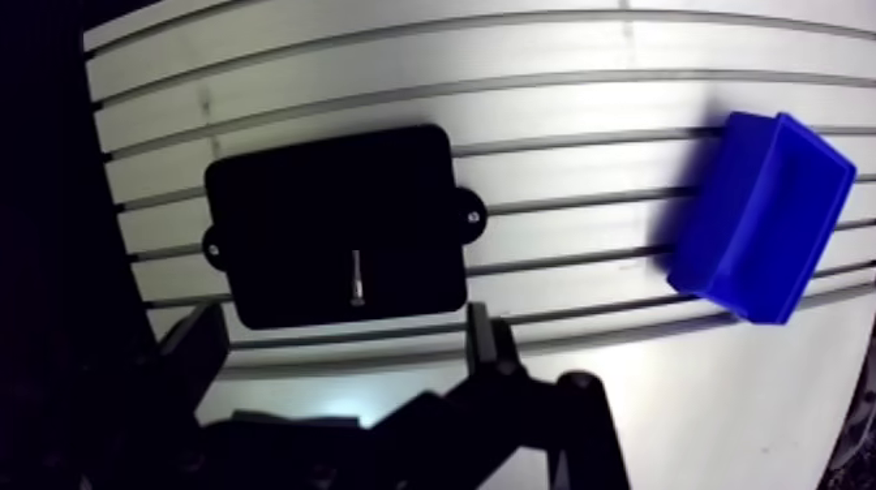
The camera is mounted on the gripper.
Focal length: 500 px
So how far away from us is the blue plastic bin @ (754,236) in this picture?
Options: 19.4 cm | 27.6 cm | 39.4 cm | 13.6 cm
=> 39.4 cm
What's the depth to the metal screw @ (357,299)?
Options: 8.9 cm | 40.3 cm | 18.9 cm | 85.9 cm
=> 40.3 cm
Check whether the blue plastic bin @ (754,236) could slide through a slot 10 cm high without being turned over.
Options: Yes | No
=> Yes
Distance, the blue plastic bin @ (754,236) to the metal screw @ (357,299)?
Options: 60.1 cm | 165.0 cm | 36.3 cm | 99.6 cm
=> 36.3 cm
